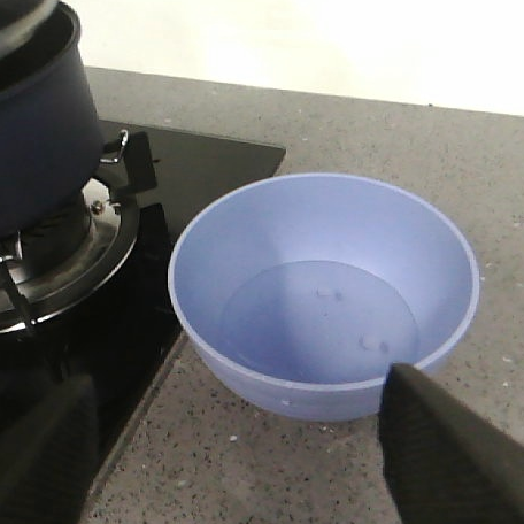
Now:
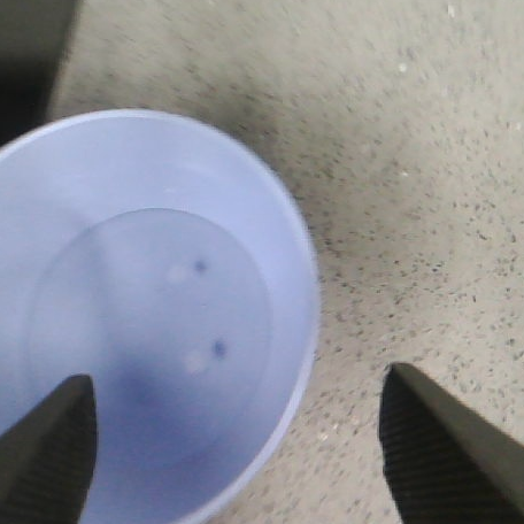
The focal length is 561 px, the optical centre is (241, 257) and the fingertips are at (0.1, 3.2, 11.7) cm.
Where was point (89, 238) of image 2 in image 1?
[278, 269]
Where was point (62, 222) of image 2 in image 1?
[266, 252]
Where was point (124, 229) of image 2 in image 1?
[305, 268]
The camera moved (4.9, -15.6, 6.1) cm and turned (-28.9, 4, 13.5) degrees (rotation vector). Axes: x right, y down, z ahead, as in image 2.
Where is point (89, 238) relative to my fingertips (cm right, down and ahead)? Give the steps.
Same point in image 1: (278, 269)
Lens distortion: small
Without the rotation = (278, 269) rotated by (28.9, -4, -13.5) degrees = (206, -40)
Parallax in y = -40 − 238 = -278 px
Pixels from centre = -40 − 257 = -297 px
Depth = (focal length × move down − pixels from centre × move ahead) ÷ parallax = (561 × (-15.6) − (-297) × 6.1) ÷ (-278) = (-8751.6 − (-1811.7)) ÷ (-278) = -6939.9 ÷ (-278) = 25.0 cm
Right of the camera = (x − centre x) × depth ÷ focal length = (89 − 241) × 25.0 ÷ 561 = -6.8 cm
Down from the camera = (y − centre y) × depth ÷ focal length = (238 − 257) × 25.0 ÷ 561 = -0.8 cm
Offset = (right, down, depth) − fingertips = (-6.8, -0.8, 25.0) − (0.1, 3.2, 11.7) = (-6.9, -4.0, 13.3) cm
Between the fingers? no
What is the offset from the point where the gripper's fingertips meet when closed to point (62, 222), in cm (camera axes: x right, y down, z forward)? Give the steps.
Same point in image 1: (266, 252)
Lens distortion: small
Without the rotation = (266, 252) rotated by (28.9, -4, -13.5) degrees = (188, -58)
Parallax in y = -58 − 222 = -280 px
Pixels from centre = -58 − 257 = -315 px
Depth = (focal length × move down − pixels from centre × move ahead) ÷ parallax = (561 × (-15.6) − (-315) × 6.1) ÷ (-280) = (-8751.6 − (-1921.5)) ÷ (-280) = -6830.1 ÷ (-280) = 24.4 cm
Right of the camera = (x − centre x) × depth ÷ focal length = (62 − 241) × 24.4 ÷ 561 = -7.8 cm
Down from the camera = (y − centre y) × depth ÷ focal length = (222 − 257) × 24.4 ÷ 561 = -1.5 cm
Offset = (right, down, depth) − fingertips = (-7.8, -1.5, 24.4) − (0.1, 3.2, 11.7) = (-7.9, -4.7, 12.7) cm
Between the fingers? no
